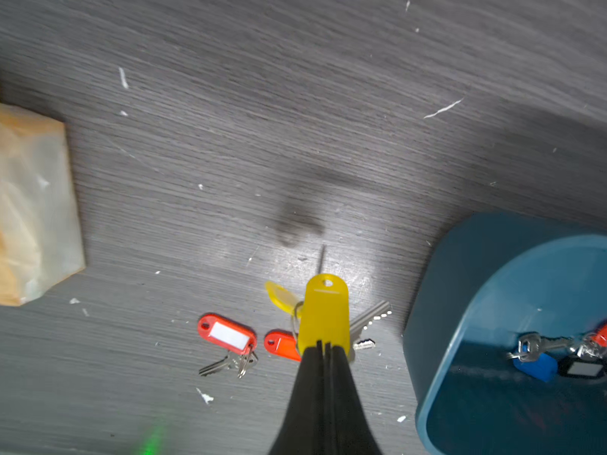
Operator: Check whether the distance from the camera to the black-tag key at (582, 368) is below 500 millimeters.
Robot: yep
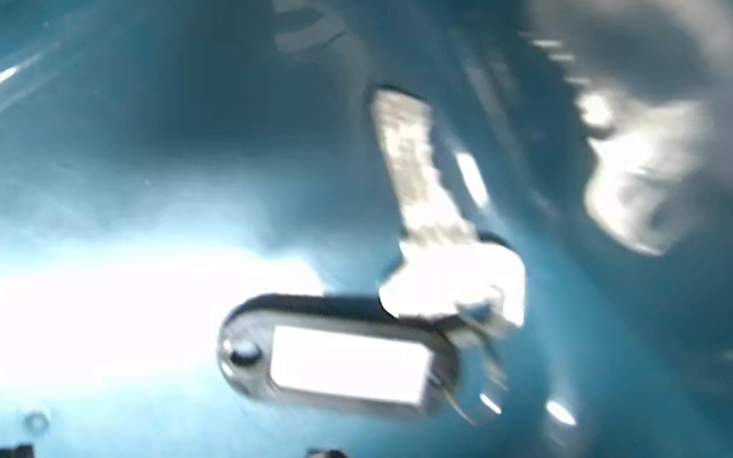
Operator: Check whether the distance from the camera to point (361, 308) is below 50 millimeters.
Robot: nope
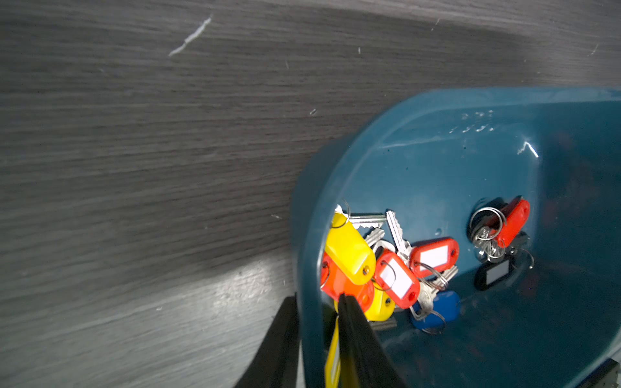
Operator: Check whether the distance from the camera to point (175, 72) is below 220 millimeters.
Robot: yep
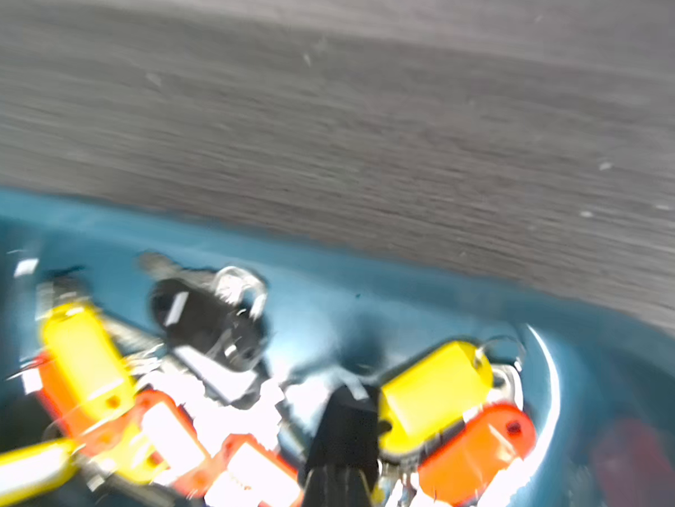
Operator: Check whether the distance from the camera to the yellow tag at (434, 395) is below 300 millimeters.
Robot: yep
